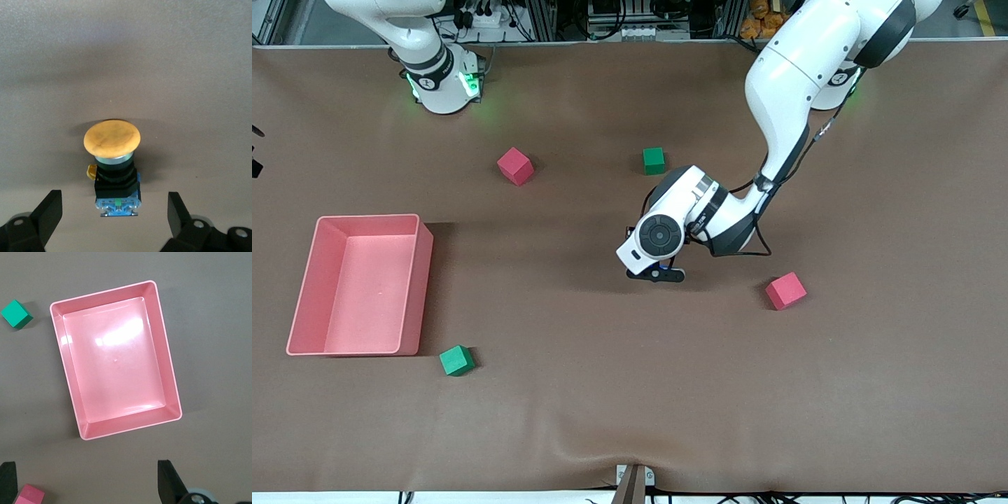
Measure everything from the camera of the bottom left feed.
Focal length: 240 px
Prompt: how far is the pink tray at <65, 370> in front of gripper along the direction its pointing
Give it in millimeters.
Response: 390 millimetres

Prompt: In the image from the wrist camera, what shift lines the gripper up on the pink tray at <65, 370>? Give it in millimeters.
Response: left 70 millimetres / up 31 millimetres

